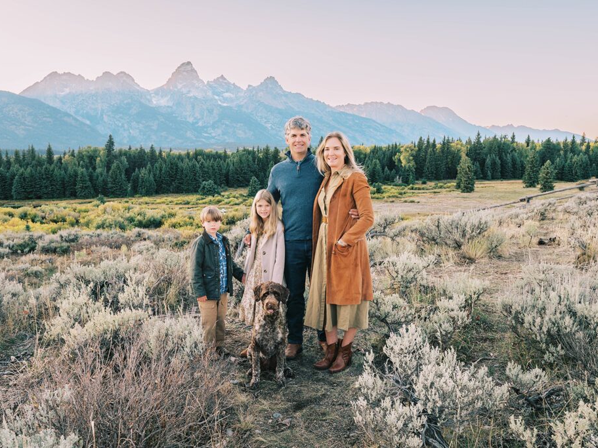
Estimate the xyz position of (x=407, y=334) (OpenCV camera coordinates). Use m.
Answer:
(0.92, 0.94, 3.17)

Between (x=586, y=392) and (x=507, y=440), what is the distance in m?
0.59

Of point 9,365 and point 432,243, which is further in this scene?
point 432,243

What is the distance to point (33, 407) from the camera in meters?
2.45

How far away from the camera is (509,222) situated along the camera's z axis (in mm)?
10846

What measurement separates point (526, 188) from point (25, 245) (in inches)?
2238

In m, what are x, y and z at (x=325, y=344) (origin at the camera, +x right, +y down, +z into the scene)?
(0.29, 1.30, 3.96)

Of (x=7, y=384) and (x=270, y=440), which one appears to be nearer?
(x=270, y=440)

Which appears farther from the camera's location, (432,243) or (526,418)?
(432,243)

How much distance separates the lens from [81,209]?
33.0 metres

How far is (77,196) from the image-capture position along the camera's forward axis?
186 feet

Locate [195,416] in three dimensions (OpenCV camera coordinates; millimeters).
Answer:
(-736, 1371, 2607)

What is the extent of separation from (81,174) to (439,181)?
197ft

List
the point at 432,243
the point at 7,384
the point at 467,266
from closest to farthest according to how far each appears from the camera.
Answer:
1. the point at 7,384
2. the point at 467,266
3. the point at 432,243

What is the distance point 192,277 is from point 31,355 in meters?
1.95

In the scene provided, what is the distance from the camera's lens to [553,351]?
3.18 metres

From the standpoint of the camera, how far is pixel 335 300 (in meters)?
3.45

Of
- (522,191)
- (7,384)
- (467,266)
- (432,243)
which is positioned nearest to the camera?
(7,384)

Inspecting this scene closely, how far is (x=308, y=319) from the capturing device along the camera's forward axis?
12.1 feet

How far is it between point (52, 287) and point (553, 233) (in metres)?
10.0

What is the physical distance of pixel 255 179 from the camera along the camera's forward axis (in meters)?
56.2

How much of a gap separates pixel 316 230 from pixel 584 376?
7.81 feet

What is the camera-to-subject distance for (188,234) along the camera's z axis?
56.9 feet
